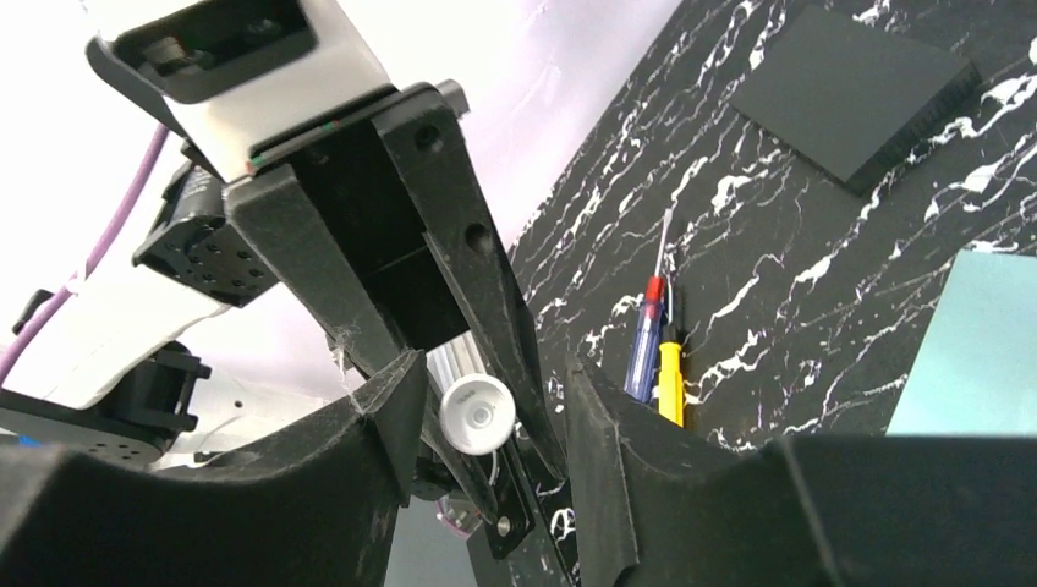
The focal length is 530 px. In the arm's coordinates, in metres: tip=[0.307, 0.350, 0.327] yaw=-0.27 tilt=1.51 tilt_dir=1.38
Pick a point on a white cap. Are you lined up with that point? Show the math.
White cap: pixel (475, 413)
Spot straight below the gripper: (906, 509)
Offset right in the image ≈ 0.000 m
Offset up in the image ≈ -0.016 m (as if seen from straight overhead; perspective puts the point's pixel above the landing spot)
Image right, in the arm's axes = (cos(yaw), sin(yaw)) = (cos(-0.27), sin(-0.27)) = (0.964, -0.267)
Image up, in the arm's axes = (-sin(yaw), cos(yaw)) = (0.267, 0.964)
Move = offset right × image right + offset up × image up = 0.000 × (0.964, -0.267) + (-0.016) × (0.267, 0.964) = (-0.004, -0.015) m
Target = tip + move = (0.307, 0.350) + (-0.004, -0.015) = (0.303, 0.335) m
Distance to move = √((-0.004)² + (-0.015)²) = 0.016 m
Lined up (within 0.02 m)? 0.016 < 0.02, so yes
